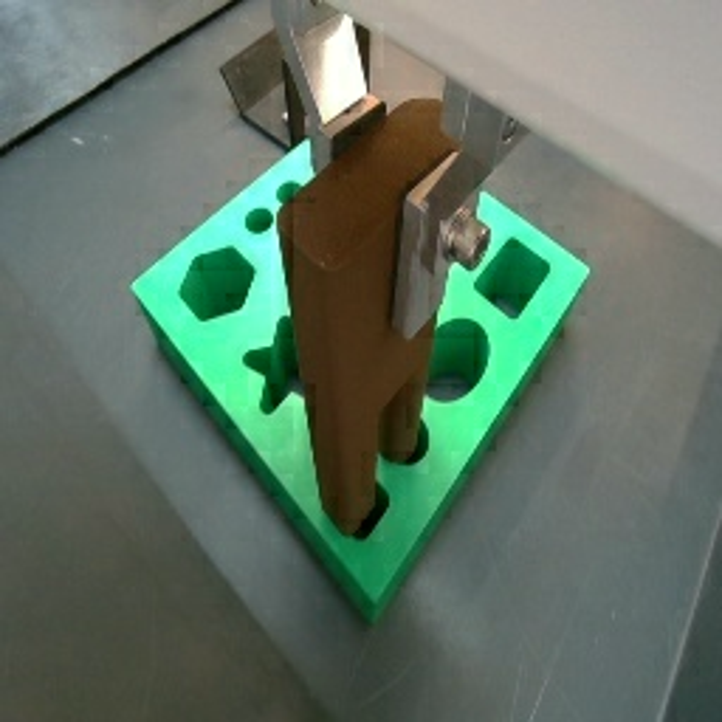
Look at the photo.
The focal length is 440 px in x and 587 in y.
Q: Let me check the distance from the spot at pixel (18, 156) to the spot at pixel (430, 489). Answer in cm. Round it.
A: 48 centimetres
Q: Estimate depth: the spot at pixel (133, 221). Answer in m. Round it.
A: 0.40 metres
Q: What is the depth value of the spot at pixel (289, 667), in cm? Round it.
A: 24 centimetres
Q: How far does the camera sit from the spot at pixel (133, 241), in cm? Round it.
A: 39 centimetres
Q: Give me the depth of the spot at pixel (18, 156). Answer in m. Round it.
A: 0.45 metres
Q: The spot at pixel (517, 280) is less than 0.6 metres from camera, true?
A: yes
